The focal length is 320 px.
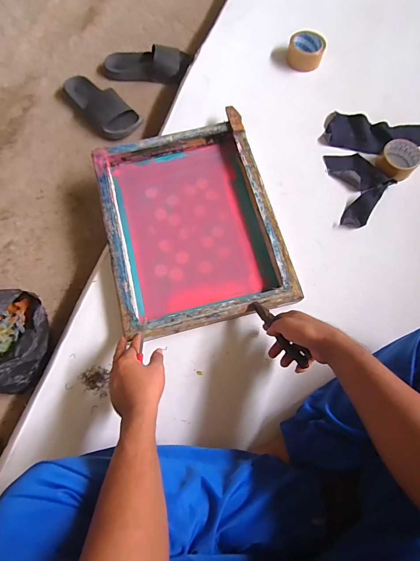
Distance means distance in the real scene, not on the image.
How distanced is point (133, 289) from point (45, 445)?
1.059 feet

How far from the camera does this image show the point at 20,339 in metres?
0.62

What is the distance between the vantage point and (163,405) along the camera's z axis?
60.6 cm

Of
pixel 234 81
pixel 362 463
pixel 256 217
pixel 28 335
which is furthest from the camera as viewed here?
pixel 234 81

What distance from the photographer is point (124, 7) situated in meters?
1.07

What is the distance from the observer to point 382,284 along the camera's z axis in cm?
68.6

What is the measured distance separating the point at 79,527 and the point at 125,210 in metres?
0.58

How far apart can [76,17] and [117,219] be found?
2.655 feet

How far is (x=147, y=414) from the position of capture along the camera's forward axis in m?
0.46

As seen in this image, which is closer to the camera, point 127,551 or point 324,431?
point 127,551

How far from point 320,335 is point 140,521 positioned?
1.073 feet

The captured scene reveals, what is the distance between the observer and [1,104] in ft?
3.04

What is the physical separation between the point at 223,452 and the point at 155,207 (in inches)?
20.40

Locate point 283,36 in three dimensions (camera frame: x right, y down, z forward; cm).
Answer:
(21.2, -70.1, 92.7)

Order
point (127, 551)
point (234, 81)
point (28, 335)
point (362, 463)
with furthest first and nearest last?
point (234, 81) > point (28, 335) > point (362, 463) > point (127, 551)

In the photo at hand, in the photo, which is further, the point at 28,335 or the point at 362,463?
the point at 28,335

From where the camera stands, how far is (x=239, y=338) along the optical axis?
2.153 ft

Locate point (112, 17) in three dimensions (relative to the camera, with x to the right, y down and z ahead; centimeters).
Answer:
(-31.7, -85.2, 104.6)

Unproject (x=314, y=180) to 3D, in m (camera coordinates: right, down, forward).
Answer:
(0.245, -0.234, 0.758)

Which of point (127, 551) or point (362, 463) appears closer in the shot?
point (127, 551)

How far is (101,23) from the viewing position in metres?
1.03

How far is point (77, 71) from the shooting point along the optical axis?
3.188 ft

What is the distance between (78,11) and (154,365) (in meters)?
1.18
